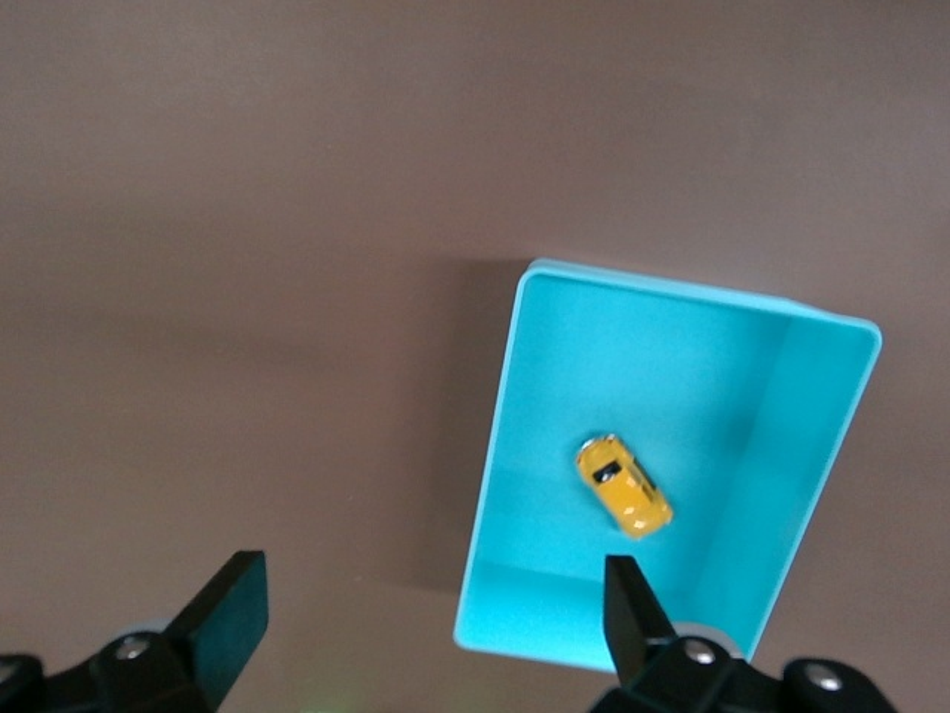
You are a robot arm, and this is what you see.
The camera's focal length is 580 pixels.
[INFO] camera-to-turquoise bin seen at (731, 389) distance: 496 millimetres
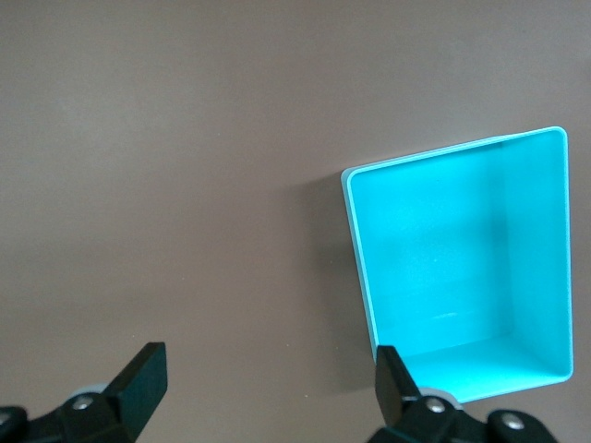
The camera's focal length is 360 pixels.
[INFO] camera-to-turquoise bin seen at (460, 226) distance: 504 millimetres
